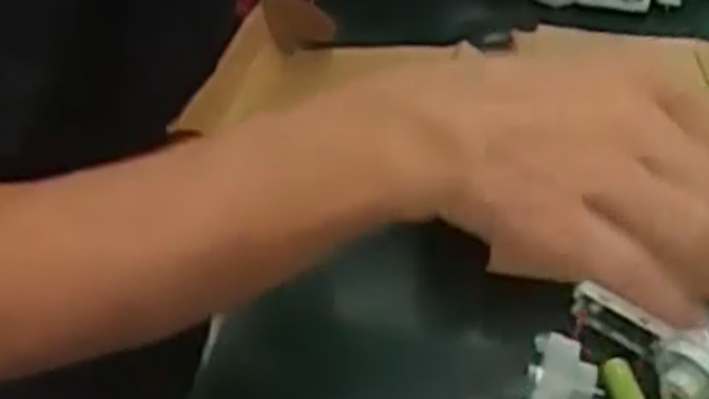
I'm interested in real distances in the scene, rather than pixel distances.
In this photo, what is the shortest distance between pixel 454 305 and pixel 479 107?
0.178 m

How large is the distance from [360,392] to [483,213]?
16.4 centimetres

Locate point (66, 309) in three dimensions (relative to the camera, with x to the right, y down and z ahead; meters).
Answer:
(-0.103, 0.039, 0.403)

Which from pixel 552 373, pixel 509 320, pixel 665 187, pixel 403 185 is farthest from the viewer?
pixel 509 320

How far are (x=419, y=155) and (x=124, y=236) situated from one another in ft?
0.365

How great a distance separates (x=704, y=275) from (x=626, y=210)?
37mm

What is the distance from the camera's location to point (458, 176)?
0.372 metres

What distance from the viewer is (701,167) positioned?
34.3 centimetres

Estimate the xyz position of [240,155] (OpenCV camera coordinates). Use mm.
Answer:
(-42, -17, 399)

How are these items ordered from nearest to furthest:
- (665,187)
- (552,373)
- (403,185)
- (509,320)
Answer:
(665,187)
(403,185)
(552,373)
(509,320)

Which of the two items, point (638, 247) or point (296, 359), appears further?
point (296, 359)

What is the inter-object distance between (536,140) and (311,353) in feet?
0.702

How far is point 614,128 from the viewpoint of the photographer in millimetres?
341

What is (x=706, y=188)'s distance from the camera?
0.333 m

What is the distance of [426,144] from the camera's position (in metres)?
0.381

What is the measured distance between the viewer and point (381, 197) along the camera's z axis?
38.4 centimetres

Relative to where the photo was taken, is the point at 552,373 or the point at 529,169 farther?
the point at 552,373

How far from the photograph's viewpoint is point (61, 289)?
1.310 feet

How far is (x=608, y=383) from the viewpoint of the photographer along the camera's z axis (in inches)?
18.56

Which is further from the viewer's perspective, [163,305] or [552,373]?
[552,373]

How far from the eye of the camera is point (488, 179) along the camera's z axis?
36.6 centimetres

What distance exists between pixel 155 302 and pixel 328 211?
2.90 inches

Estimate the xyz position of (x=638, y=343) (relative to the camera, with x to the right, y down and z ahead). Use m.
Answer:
(0.139, 0.071, 0.506)
